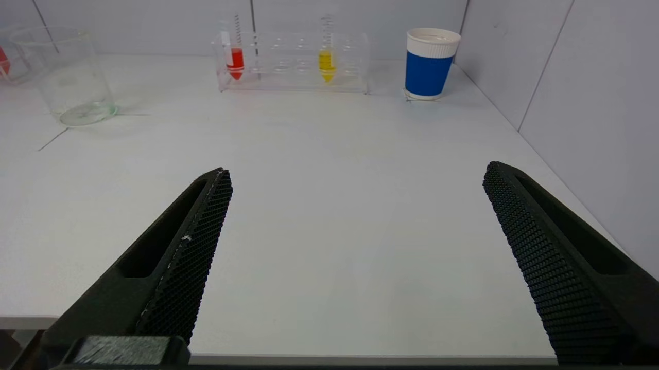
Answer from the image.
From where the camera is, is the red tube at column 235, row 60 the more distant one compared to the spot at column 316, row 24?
no
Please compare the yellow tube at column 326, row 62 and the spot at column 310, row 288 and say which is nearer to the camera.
the spot at column 310, row 288
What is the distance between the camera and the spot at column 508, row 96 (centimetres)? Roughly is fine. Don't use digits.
forty-eight centimetres
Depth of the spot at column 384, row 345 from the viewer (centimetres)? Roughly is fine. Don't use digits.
twenty-two centimetres
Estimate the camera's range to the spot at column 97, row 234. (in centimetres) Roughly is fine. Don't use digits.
twenty-nine centimetres
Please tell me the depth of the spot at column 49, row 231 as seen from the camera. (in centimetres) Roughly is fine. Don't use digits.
twenty-nine centimetres
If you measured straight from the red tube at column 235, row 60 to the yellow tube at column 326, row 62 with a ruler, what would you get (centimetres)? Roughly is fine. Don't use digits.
fourteen centimetres
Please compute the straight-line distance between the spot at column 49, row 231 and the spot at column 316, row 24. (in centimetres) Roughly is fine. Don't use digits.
fifty-four centimetres
